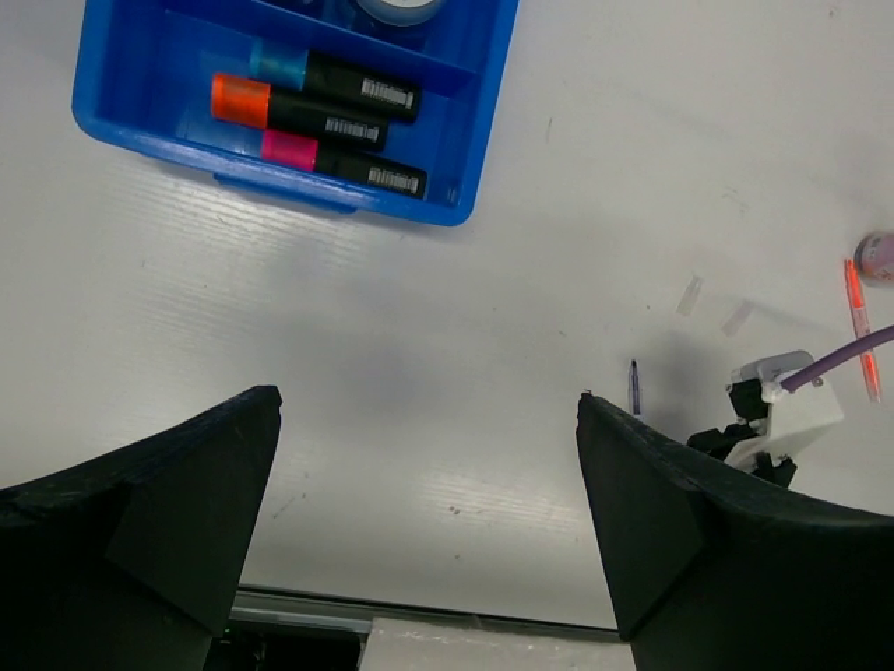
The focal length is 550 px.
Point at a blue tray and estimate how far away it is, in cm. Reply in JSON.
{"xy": [150, 56], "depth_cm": 30.7}
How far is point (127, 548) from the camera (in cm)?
8.0
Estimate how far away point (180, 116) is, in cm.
33.0
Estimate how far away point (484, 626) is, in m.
0.452
